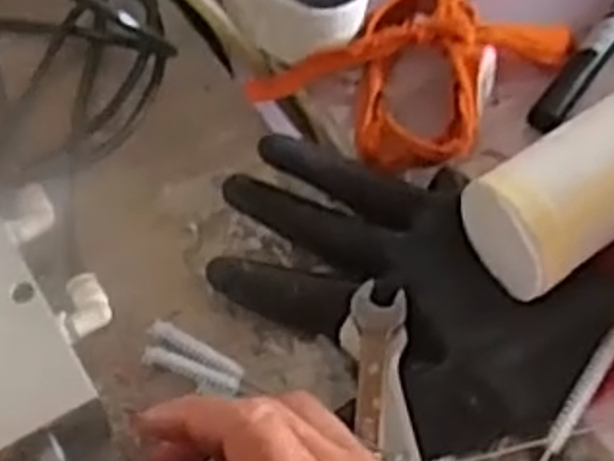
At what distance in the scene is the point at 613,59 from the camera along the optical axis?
21.26 inches

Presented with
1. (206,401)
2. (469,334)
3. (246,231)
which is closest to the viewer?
(206,401)

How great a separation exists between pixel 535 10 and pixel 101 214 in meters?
0.245

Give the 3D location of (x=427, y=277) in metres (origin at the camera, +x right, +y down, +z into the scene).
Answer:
(0.050, 0.019, 0.461)

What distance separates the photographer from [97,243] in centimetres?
49.1

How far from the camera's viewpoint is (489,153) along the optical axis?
51.4 centimetres

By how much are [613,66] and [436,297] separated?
16.4 centimetres

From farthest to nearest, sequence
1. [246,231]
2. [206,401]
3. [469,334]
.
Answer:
[246,231]
[469,334]
[206,401]

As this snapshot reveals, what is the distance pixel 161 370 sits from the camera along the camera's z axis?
0.469 metres

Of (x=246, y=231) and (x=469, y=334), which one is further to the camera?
(x=246, y=231)

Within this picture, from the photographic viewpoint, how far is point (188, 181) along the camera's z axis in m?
0.519

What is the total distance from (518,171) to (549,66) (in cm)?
10.4

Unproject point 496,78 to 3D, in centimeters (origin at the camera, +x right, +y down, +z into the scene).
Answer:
(9.0, -7.2, 52.3)

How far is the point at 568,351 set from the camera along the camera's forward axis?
442mm

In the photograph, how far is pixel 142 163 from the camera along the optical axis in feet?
1.703

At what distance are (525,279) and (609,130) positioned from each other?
6.9 cm

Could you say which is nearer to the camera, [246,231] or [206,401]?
[206,401]

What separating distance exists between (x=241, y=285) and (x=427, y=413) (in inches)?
3.68

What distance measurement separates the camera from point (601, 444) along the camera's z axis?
435 millimetres

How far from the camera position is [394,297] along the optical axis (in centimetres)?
46.1

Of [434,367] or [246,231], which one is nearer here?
[434,367]

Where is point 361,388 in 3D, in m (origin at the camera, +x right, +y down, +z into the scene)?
(0.022, 0.063, 0.449)

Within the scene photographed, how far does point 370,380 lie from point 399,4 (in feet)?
0.643
